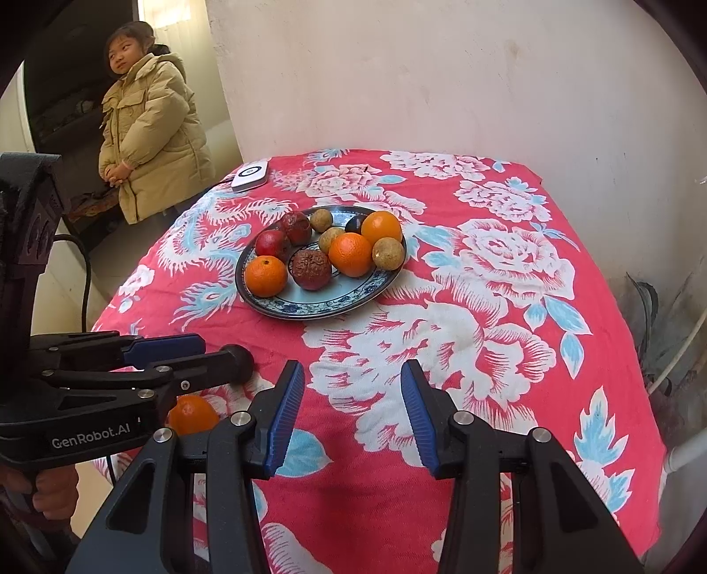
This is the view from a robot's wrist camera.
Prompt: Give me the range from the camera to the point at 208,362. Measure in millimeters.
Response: approximately 127 millimeters

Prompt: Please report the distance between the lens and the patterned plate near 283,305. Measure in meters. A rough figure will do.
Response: approximately 0.20 meters

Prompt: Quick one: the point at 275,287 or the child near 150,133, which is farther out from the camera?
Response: the child near 150,133

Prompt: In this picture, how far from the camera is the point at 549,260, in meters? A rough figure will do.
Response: approximately 0.21 meters

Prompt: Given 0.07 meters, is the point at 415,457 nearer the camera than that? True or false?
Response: false

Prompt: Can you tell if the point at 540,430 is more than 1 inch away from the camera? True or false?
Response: true

